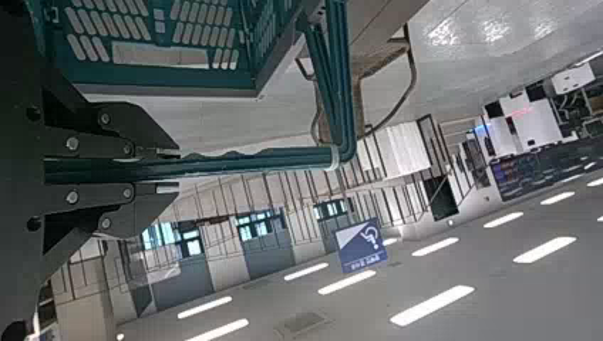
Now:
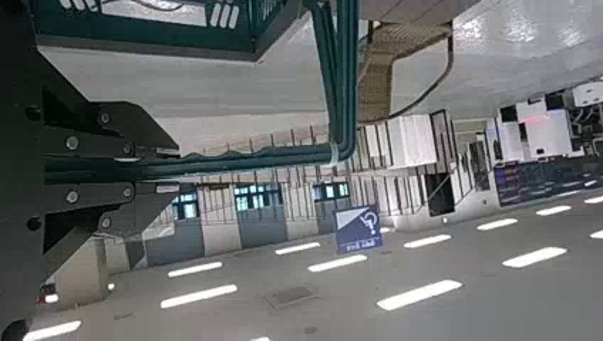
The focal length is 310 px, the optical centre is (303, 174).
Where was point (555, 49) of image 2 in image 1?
[524, 43]
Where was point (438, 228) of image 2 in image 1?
[445, 231]
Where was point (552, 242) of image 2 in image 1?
[561, 231]
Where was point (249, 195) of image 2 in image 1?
[251, 224]
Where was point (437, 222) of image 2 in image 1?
[443, 225]
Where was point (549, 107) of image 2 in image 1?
[532, 98]
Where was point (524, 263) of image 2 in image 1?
[534, 258]
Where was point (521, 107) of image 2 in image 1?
[504, 102]
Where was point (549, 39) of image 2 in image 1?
[516, 35]
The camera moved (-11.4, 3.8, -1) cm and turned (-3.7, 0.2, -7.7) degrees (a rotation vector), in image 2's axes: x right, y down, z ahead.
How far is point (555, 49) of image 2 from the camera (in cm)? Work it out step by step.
In image 1: (524, 43)
Lens distortion: small
Without the rotation = (524, 43) rotated by (3.7, -0.2, 7.7) degrees = (546, 51)
Parallax in x = 546 − 555 = -9 px, too small to triangulate
Depth by eye ≈ 316.5 cm
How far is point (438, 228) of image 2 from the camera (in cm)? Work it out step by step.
In image 1: (445, 231)
Lens distortion: small
Without the rotation = (445, 231) rotated by (3.7, -0.2, 7.7) degrees = (435, 229)
Parallax in x = 435 − 438 = -3 px, too small to triangulate
Depth by eye ≈ 746.3 cm
